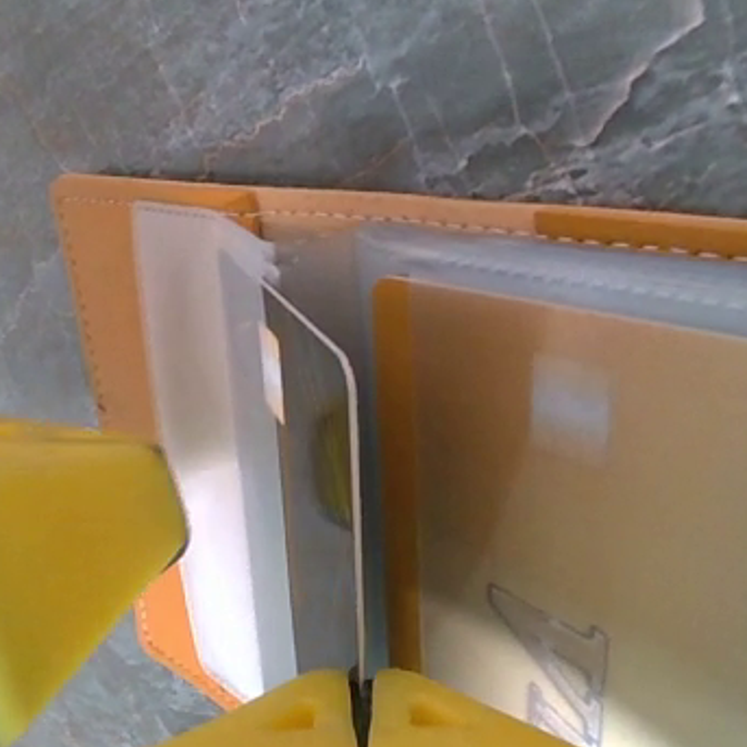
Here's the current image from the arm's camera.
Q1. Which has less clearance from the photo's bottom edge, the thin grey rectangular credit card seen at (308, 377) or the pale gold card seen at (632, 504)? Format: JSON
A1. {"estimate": "the pale gold card"}

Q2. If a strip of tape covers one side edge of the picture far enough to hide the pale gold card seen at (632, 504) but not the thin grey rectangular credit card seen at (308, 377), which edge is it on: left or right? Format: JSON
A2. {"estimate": "right"}

